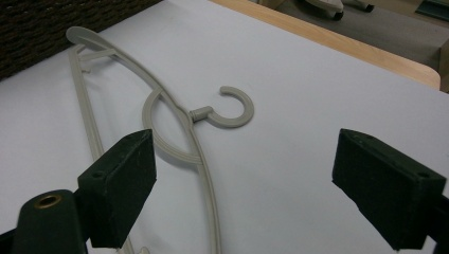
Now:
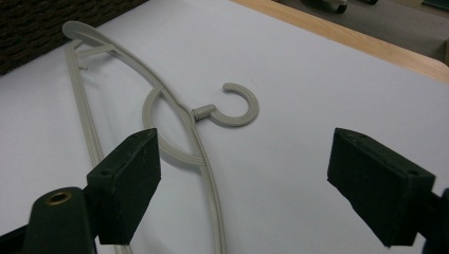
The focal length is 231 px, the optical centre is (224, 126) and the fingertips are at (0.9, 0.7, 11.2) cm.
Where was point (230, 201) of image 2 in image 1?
[226, 198]
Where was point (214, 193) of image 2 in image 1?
[210, 191]
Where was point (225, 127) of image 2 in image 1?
[221, 128]
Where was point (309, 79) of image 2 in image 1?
[304, 84]
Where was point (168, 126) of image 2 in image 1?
[167, 126]
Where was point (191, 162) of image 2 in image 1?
[188, 161]
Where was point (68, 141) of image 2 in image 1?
[70, 140]
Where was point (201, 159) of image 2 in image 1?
[198, 158]
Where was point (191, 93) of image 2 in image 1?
[189, 96]
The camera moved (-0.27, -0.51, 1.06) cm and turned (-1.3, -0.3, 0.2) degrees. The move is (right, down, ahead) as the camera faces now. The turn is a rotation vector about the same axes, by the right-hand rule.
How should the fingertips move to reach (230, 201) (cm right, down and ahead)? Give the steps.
Same point in image 1: (226, 198)
Lens distortion: small
Corrected for the turn = (226, 198) rotated by (1.3, 0.3, -0.2) degrees = (227, 192)
Disparity in y = 192 - 201 = -9 px, too small to triangulate
Depth by eye ≈ 21.0 cm
Right of the camera = (x - centre x) · depth / focal length = (230 - 224) · 21.0 / 231 = 0.5 cm
Down from the camera = (y - centre y) · depth / focal length = (201 - 126) · 21.0 / 231 = 6.8 cm
Offset = (right, down, depth) - fingertips = (0.5, 6.8, 21.0) - (0.9, 0.7, 11.2) = (-0.4, 6.1, 9.8) cm
Between the fingers? no
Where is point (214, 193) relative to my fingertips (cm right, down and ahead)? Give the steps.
Same point in image 1: (210, 191)
Lens distortion: small
Corrected for the turn = (210, 191) rotated by (1.3, 0.3, -0.2) degrees = (212, 185)
Disparity in y = 185 - 193 = -8 px, too small to triangulate
Depth by eye ≈ 21.0 cm
Right of the camera = (x - centre x) · depth / focal length = (214 - 224) · 21.0 / 231 = -0.9 cm
Down from the camera = (y - centre y) · depth / focal length = (193 - 126) · 21.0 / 231 = 6.1 cm
Offset = (right, down, depth) - fingertips = (-0.9, 6.1, 21.0) - (0.9, 0.7, 11.2) = (-1.8, 5.4, 9.8) cm
Between the fingers? no
